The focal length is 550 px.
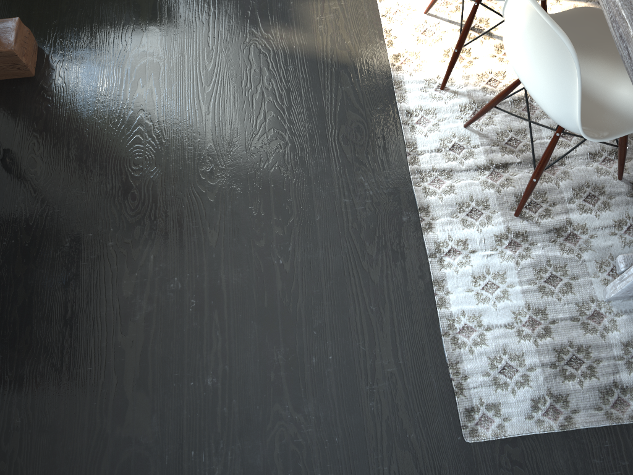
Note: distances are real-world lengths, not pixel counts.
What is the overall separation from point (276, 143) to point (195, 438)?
41.3 inches

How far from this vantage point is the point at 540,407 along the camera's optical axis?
159 centimetres

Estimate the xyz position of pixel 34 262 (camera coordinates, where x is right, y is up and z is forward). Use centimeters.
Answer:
(-98, -9, 190)

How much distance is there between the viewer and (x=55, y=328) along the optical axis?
1.80m

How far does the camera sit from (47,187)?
2017 millimetres

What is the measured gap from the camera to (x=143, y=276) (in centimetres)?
185

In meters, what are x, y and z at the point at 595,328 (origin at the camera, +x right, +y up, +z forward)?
(0.85, -0.28, 1.67)

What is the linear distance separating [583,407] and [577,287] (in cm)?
37

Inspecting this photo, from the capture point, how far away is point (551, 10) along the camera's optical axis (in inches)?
86.5

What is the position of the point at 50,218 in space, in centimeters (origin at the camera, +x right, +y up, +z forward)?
(-95, 7, 196)

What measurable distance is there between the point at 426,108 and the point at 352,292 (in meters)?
0.77

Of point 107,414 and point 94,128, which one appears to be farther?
point 94,128

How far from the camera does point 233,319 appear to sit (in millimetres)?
1769

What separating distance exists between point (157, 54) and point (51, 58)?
1.48 feet

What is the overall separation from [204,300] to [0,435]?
0.72 meters

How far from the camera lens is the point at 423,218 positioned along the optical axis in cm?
186

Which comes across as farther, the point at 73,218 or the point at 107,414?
the point at 73,218

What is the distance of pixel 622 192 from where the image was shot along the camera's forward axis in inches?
73.1

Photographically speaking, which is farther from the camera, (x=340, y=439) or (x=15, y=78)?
(x=15, y=78)

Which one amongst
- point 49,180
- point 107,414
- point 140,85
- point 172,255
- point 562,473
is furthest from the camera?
point 140,85

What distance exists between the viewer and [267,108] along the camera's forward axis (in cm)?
210

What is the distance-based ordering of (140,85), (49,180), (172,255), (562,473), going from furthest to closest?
(140,85)
(49,180)
(172,255)
(562,473)

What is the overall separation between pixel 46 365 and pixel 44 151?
0.83 meters
